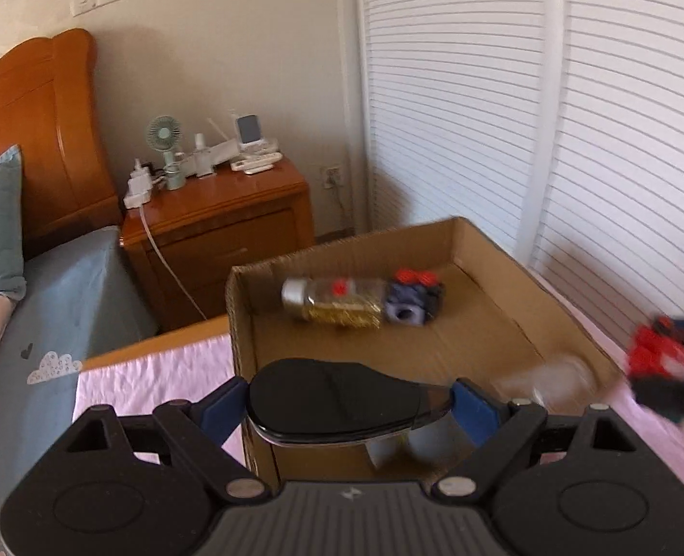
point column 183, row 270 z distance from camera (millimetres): 812
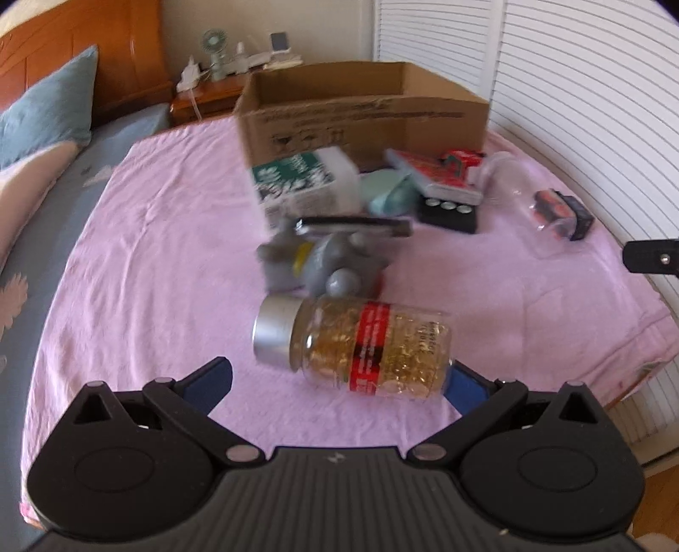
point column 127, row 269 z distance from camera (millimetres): 223
